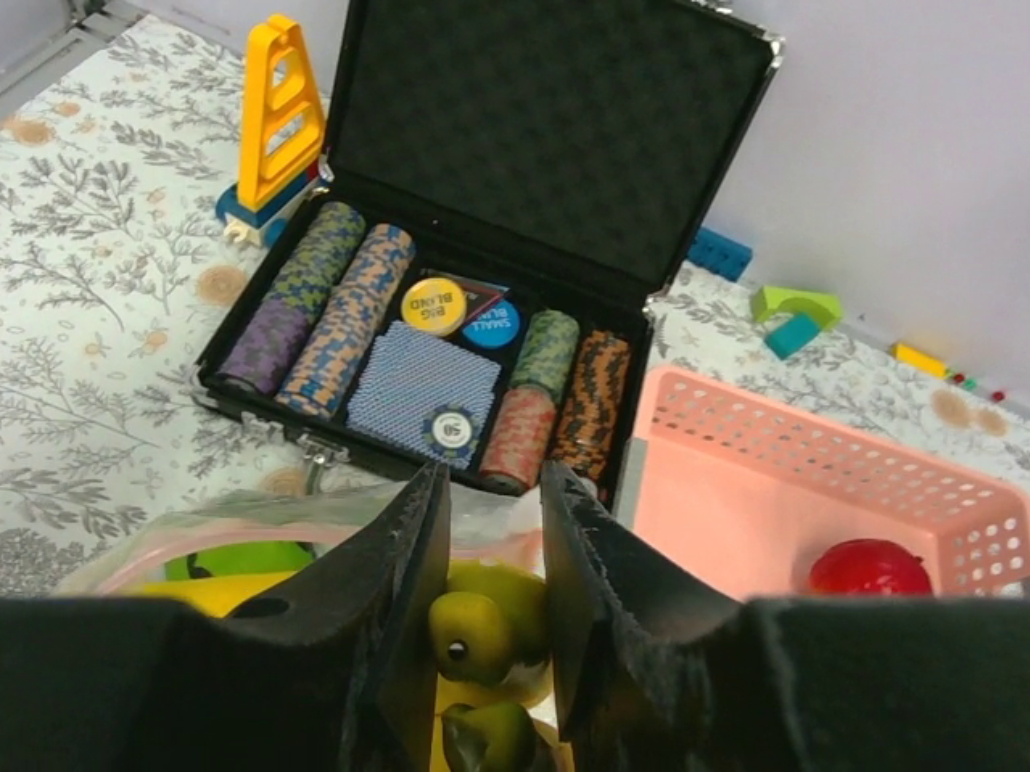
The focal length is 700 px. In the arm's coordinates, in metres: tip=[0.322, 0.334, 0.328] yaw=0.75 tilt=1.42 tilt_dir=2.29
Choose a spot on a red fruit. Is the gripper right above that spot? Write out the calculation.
Red fruit: pixel (865, 566)
Going straight down, the gripper lands at: (404, 695)
Error right in the picture ≈ 0.293 m
Error up in the picture ≈ 0.075 m
Picture right, in the arm's axes = (cos(yaw), sin(yaw)) = (cos(0.75), sin(0.75)) = (0.732, 0.682)
Picture up, in the arm's axes = (-sin(yaw), cos(yaw)) = (-0.682, 0.732)
Move = error right · picture right + error up · picture up = 0.293 · (0.732, 0.682) + 0.075 · (-0.682, 0.732) = (0.163, 0.255) m
Goal = tip + move = (0.322, 0.334) + (0.163, 0.255) = (0.485, 0.589) m
Distance to move = √(0.163² + 0.255²) = 0.303 m
Lined up (within 0.02 m)? 0.303 ≥ 0.02, so no
